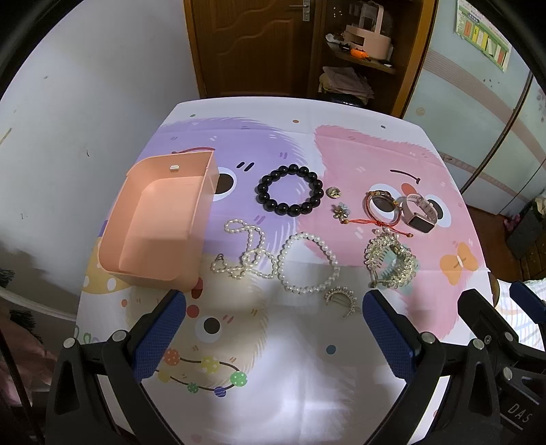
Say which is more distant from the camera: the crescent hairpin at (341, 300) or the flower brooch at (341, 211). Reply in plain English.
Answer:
Depth comparison of the crescent hairpin at (341, 300) and the flower brooch at (341, 211): the farther is the flower brooch.
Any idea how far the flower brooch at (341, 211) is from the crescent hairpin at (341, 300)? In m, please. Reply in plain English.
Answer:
Going straight from the flower brooch at (341, 211) to the crescent hairpin at (341, 300) covers 0.115m.
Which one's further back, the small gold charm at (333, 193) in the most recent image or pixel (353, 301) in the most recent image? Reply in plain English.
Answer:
In terms of distance to the camera, between the small gold charm at (333, 193) in the most recent image and pixel (353, 301) in the most recent image the larger belongs to the small gold charm at (333, 193) in the most recent image.
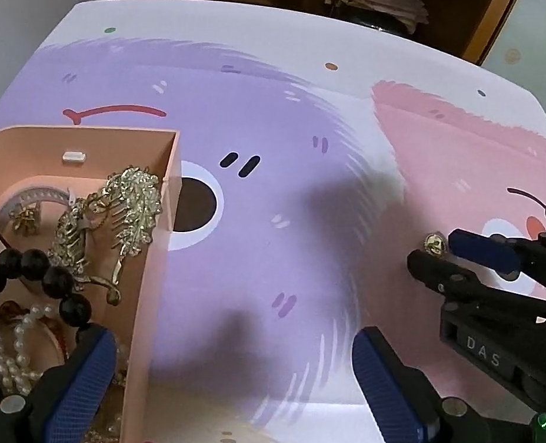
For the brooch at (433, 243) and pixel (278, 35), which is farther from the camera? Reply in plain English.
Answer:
Given the brooch at (433, 243) and pixel (278, 35), the farther one from the lens is pixel (278, 35).
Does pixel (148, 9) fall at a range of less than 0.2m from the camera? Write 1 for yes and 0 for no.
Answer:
0
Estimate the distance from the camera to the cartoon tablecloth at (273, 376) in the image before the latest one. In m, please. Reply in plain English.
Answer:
The camera is separated from the cartoon tablecloth at (273, 376) in the image before the latest one by 0.175m.
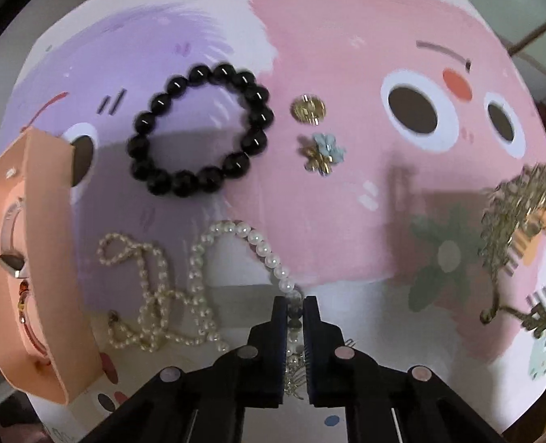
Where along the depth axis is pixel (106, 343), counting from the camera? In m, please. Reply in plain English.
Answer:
The camera sees pixel (106, 343) at a depth of 0.128m.
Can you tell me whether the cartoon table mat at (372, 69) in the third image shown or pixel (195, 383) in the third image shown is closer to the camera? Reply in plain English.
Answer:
Comparing the cartoon table mat at (372, 69) in the third image shown and pixel (195, 383) in the third image shown, the smaller distance from the camera belongs to pixel (195, 383) in the third image shown.
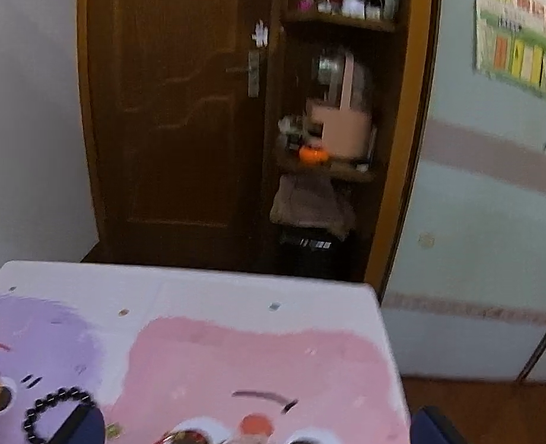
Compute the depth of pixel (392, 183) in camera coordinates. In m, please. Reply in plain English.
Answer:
The z-distance from the camera to pixel (392, 183) is 0.886m.
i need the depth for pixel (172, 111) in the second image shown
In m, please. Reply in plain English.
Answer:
The range from the camera to pixel (172, 111) in the second image shown is 0.258m.
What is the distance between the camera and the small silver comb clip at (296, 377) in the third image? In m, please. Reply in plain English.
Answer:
From where the picture was taken, the small silver comb clip at (296, 377) in the third image is about 0.124m away.
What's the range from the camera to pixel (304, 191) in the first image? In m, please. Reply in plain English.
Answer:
The distance from the camera to pixel (304, 191) in the first image comes out to 0.287m.
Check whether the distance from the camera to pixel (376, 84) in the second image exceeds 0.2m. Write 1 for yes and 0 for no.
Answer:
1
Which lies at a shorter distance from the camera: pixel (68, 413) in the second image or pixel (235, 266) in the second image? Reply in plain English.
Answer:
Measured from the camera, the closer of pixel (68, 413) in the second image and pixel (235, 266) in the second image is pixel (68, 413) in the second image.
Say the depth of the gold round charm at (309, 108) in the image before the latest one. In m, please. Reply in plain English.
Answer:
The distance between the lens and the gold round charm at (309, 108) in the image before the latest one is 0.138m.
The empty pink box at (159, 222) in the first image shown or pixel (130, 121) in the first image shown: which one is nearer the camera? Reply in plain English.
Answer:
Between pixel (130, 121) in the first image shown and the empty pink box at (159, 222) in the first image shown, the nearer to the camera turns out to be the empty pink box at (159, 222) in the first image shown.
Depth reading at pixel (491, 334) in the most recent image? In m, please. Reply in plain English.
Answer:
Measured from the camera, pixel (491, 334) in the most recent image is 1.073m away.
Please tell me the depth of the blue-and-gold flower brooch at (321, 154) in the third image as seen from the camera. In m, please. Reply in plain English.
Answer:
Measured from the camera, the blue-and-gold flower brooch at (321, 154) in the third image is 0.136m away.
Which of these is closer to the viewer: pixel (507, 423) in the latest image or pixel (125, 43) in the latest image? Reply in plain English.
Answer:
From the camera's viewpoint, the closer of pixel (507, 423) in the latest image and pixel (125, 43) in the latest image is pixel (507, 423) in the latest image.
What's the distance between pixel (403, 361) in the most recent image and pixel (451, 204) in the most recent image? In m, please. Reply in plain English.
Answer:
The estimated distance from pixel (451, 204) in the most recent image to pixel (403, 361) in the most recent image is 0.600m.
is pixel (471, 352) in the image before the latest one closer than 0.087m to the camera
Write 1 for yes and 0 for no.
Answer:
0
